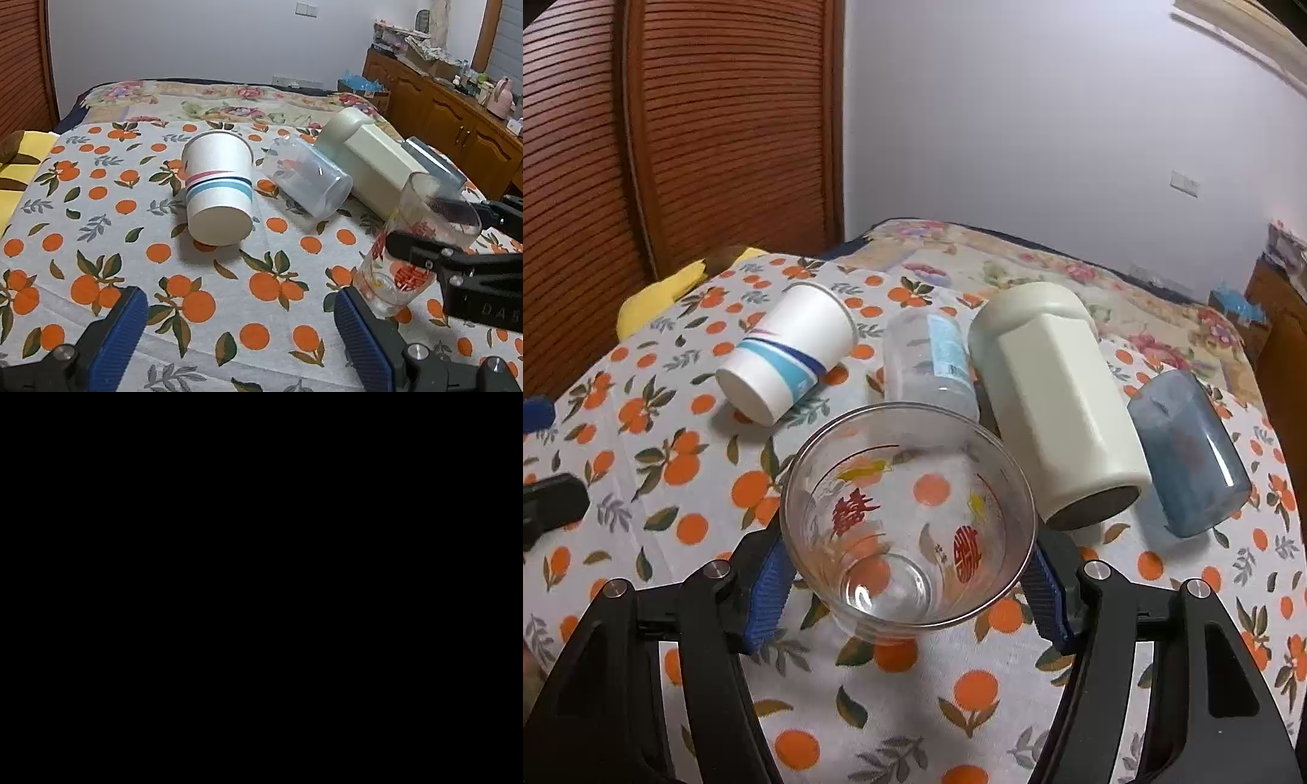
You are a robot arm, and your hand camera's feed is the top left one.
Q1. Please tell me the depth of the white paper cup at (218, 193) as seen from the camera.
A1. 8.9 in

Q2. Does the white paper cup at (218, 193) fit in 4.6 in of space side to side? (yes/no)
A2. Yes

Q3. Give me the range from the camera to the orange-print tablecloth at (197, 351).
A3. 7.1 in

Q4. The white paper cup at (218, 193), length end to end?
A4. 4.2 in

